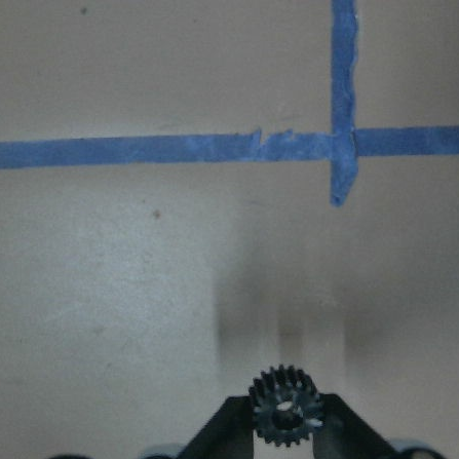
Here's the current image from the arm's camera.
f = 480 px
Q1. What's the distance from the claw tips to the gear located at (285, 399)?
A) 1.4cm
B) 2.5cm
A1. B)

